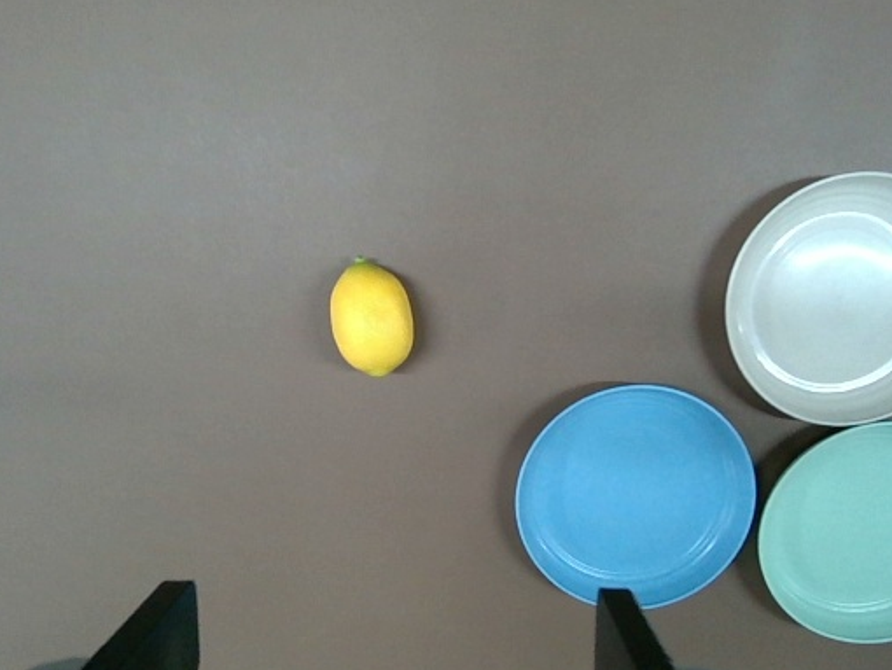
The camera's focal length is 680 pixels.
the lemon relative to gripper ... left by 4.2 cm, then up by 7.1 cm, then forward by 34.8 cm
